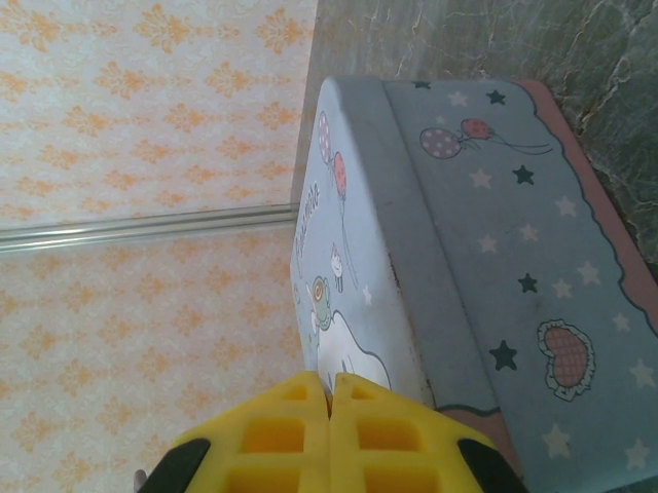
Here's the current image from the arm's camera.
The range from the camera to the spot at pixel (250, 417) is 71 millimetres.
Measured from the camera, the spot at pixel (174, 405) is 682 millimetres away.
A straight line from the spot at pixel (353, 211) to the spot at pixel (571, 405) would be 71 millimetres long.
